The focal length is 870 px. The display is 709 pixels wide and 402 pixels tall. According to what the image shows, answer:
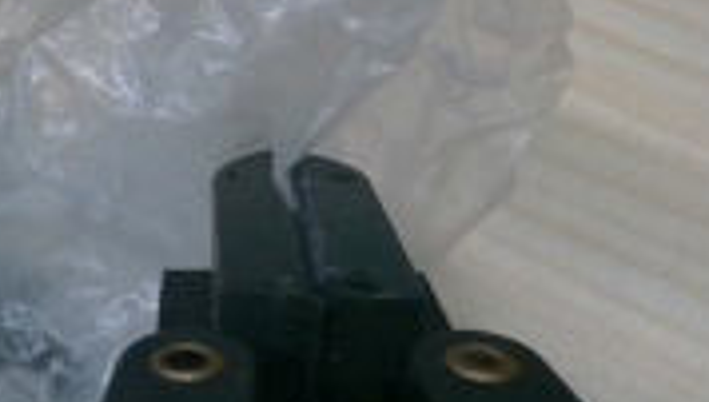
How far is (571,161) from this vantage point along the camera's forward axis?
19.9 centimetres

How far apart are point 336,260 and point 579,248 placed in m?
0.115

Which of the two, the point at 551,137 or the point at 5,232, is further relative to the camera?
the point at 551,137

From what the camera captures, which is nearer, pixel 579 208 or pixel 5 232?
pixel 5 232

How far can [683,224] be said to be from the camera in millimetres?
192

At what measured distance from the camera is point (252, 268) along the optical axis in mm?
83

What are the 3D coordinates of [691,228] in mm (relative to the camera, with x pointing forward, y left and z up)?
(191, -67, -5)

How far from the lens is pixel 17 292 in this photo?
169 mm

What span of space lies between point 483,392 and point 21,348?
123 millimetres

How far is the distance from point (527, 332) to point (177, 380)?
0.123 meters

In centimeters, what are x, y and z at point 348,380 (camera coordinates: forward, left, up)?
(8.0, 0.1, -1.6)

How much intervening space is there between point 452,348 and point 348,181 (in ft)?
0.110

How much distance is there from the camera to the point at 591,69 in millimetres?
209

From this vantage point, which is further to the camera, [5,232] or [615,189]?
[615,189]

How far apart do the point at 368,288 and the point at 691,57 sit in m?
0.155

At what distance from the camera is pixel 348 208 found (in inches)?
3.76

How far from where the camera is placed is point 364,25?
0.159 metres

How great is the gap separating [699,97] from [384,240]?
0.140 metres

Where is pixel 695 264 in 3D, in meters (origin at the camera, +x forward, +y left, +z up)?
(0.188, -0.067, -0.013)

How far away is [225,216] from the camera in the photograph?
9.3 cm

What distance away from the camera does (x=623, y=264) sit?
0.615 feet
